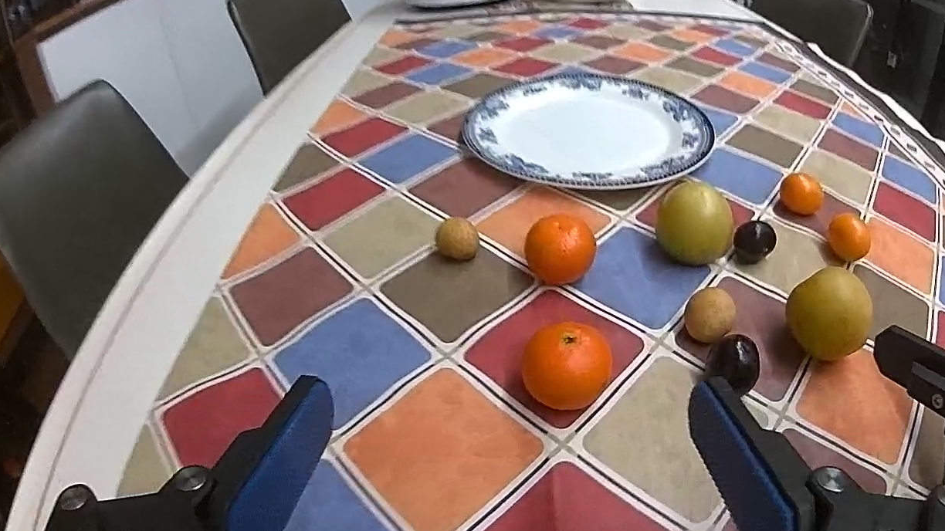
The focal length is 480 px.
Would lifting the small tan fruit at pixel (710, 310) straight up in the picture leave it on the right side of the image?
(A) yes
(B) no
(A) yes
Turn the photo upside down with a half-turn. Is the orange at pixel (564, 369) then to the right or left of the large yellow-green fruit at pixel (831, 306)?
(A) right
(B) left
(A) right
Scanning the image right to left, which of the orange at pixel (564, 369) or the small tan fruit at pixel (710, 310) would the arm reach last?
(A) the small tan fruit
(B) the orange
(B) the orange
